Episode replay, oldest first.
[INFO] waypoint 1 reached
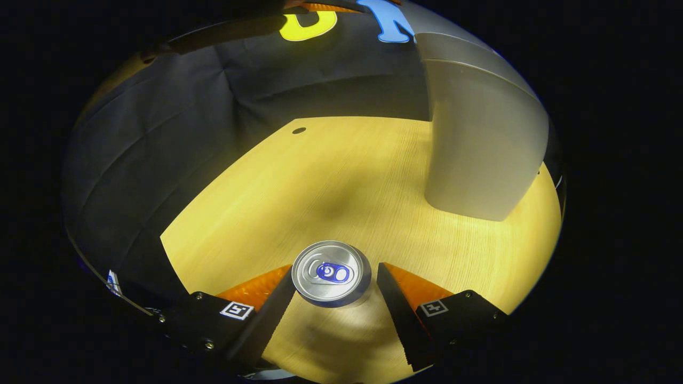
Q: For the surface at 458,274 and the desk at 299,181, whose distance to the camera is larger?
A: desk at 299,181
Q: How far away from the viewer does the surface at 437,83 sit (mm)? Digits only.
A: 111
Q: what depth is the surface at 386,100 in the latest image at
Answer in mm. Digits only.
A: 480
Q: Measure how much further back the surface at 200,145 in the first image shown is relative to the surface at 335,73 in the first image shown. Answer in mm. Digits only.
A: 130
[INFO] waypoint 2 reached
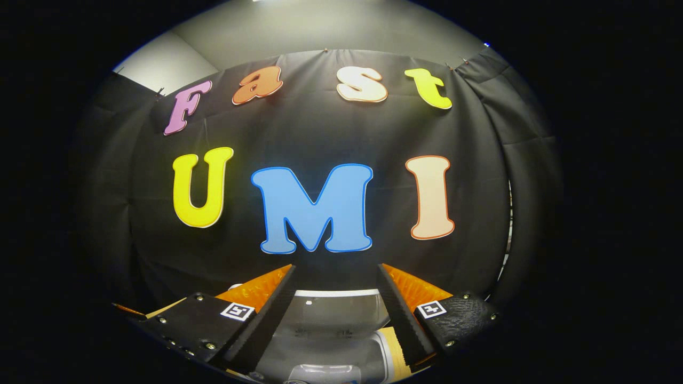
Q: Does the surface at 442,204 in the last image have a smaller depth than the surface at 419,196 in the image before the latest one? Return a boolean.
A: False
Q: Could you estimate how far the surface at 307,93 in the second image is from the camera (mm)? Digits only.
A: 475
